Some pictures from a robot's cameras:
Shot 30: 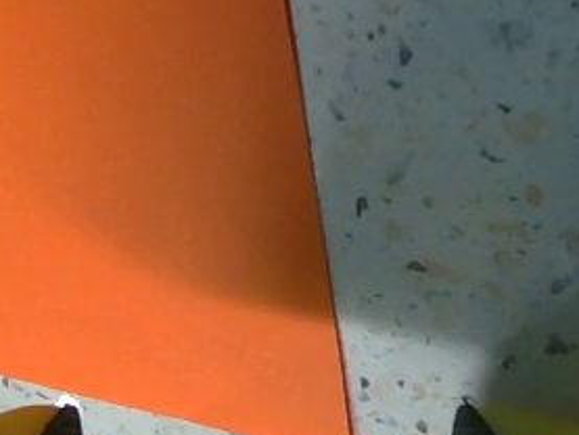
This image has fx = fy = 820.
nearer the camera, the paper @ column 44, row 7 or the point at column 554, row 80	The point at column 554, row 80.
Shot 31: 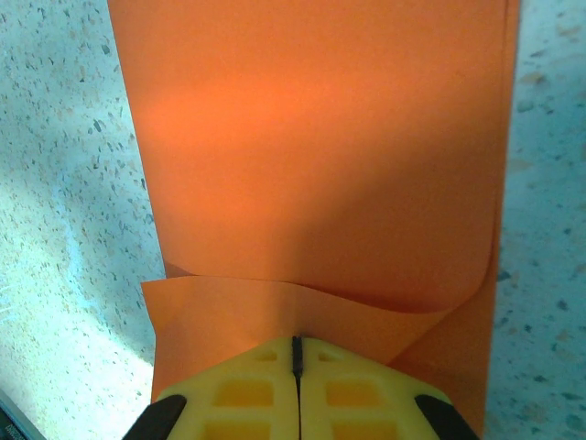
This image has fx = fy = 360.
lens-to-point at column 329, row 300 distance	3.3 inches.
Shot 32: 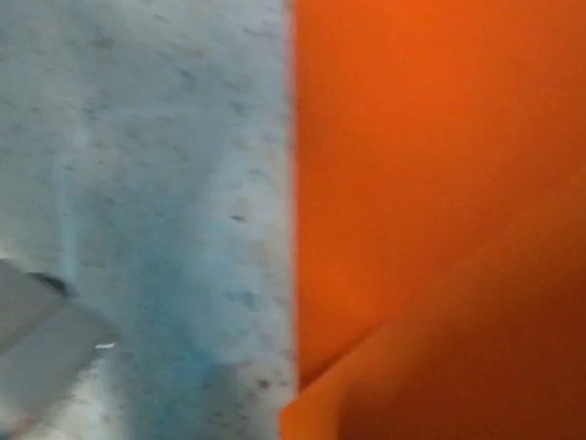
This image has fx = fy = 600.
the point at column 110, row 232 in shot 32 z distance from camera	6.4 inches.
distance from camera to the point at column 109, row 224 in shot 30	4.6 inches.
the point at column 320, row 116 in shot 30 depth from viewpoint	3.6 inches.
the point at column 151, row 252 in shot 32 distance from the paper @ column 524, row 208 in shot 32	3.9 inches.
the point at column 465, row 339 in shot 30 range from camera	3.7 inches.
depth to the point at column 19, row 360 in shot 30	5.6 inches.
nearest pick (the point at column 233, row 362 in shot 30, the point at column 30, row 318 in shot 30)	The point at column 233, row 362 in shot 30.
